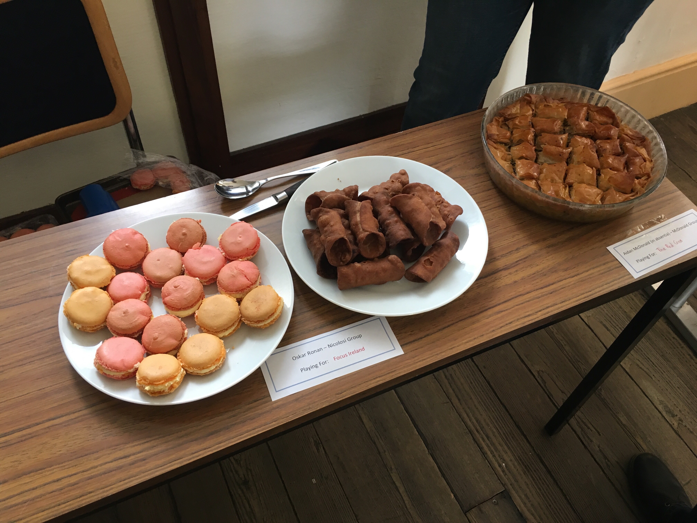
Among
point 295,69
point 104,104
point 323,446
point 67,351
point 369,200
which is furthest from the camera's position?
point 295,69

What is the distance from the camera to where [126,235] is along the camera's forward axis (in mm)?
771

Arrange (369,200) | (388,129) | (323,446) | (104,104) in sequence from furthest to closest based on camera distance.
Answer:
1. (388,129)
2. (323,446)
3. (104,104)
4. (369,200)

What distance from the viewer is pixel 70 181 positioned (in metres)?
1.53

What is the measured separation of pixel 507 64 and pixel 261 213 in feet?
4.23

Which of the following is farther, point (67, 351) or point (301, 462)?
point (301, 462)

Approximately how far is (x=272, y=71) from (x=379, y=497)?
4.05ft

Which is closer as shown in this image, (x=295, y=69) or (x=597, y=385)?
(x=597, y=385)

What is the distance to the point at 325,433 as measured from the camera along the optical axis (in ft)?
4.41

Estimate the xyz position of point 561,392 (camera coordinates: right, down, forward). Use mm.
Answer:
(608, 375, 1436)

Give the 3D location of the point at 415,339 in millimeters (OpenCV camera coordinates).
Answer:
(105, 122, 784)

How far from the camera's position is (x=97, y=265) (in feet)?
2.46

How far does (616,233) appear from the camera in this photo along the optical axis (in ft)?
3.03

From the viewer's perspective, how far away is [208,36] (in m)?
1.32

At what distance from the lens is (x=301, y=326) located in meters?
0.78

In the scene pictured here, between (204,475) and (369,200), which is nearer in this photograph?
(369,200)

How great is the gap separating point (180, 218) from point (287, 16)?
846mm

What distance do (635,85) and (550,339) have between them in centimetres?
122

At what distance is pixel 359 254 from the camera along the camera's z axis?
0.78m

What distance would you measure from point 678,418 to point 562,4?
3.74 ft

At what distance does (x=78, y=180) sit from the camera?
1.54m

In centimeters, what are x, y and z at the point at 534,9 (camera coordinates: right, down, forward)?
(44, -60, 119)

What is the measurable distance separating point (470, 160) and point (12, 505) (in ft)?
3.03
